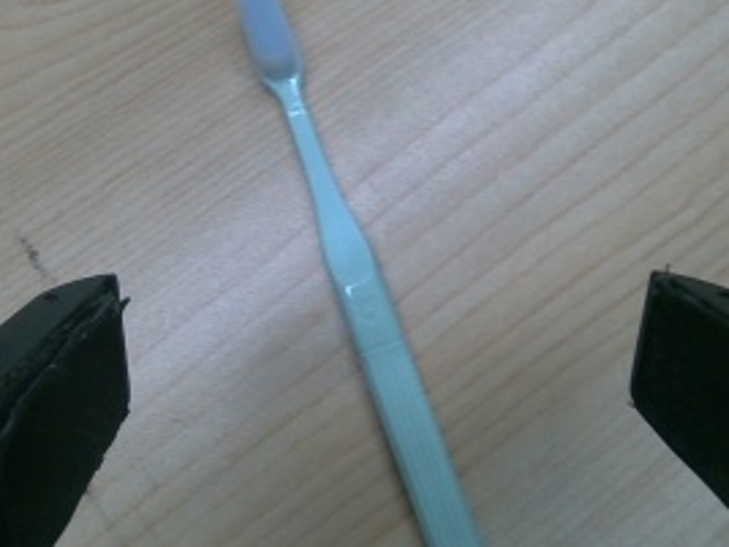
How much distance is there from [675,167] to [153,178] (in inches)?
5.42

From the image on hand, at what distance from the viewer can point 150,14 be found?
16.1cm

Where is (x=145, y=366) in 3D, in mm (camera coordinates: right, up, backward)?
(-58, -25, -152)

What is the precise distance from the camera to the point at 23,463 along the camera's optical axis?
0.203ft

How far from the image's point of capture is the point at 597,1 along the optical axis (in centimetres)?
16.2

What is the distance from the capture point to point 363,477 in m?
0.150

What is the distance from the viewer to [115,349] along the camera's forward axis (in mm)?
85

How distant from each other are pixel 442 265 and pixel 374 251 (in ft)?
0.059

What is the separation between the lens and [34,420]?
63 millimetres

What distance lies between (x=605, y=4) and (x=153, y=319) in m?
0.147

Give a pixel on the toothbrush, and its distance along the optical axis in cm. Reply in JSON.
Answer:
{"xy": [338, 232], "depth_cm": 15.3}

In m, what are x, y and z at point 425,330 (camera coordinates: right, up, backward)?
(0.015, -0.015, -0.154)

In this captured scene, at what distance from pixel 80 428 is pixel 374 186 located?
0.101 meters

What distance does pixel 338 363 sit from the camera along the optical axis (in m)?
0.153

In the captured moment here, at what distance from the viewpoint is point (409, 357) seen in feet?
0.493
